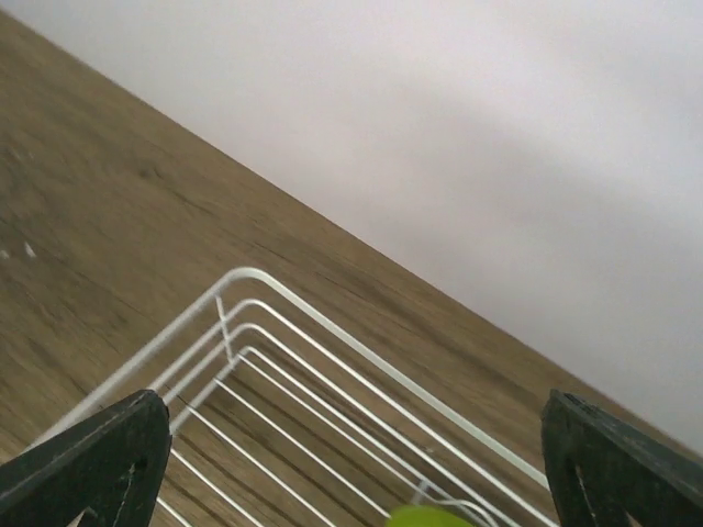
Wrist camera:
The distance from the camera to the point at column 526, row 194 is three hundred sixty-seven millimetres.
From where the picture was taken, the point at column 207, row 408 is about three hundred sixty-seven millimetres away.
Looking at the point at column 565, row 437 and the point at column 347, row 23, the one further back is the point at column 347, row 23.
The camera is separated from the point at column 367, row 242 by five hundred fourteen millimetres.
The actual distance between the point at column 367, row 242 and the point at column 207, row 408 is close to two hundred fifty-five millimetres.
